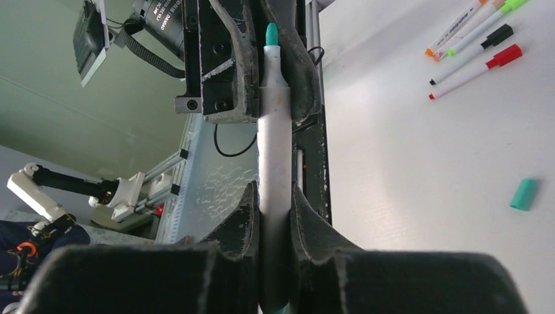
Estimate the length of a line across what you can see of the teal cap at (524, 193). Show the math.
True span ≈ 3.3 cm
Opposite edges: (518, 209), (531, 178)
Span in the image = sqrt((531 - 518)^2 + (209 - 178)^2) = 34 px
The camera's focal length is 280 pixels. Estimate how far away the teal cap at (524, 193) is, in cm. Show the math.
Distance from the camera = focal length * true span / span in the image = 280 * 3.3 / 34 = 27.2 cm
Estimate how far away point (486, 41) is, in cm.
35.5
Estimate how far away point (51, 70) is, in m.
1.492
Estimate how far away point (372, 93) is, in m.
0.463
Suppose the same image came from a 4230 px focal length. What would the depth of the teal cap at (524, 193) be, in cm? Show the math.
Distance from the camera = focal length * true span / span in the image = 4230 * 3.3 / 34 = 410.6 cm
